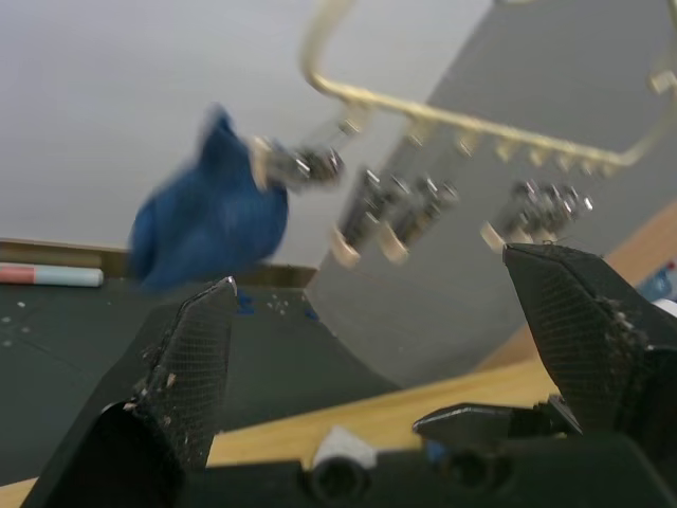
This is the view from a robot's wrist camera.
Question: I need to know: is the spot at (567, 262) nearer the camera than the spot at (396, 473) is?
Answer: No.

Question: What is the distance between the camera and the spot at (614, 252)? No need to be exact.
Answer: 498 millimetres.

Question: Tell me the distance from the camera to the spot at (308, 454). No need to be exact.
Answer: 334 millimetres.

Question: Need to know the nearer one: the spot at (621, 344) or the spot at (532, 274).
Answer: The spot at (621, 344).

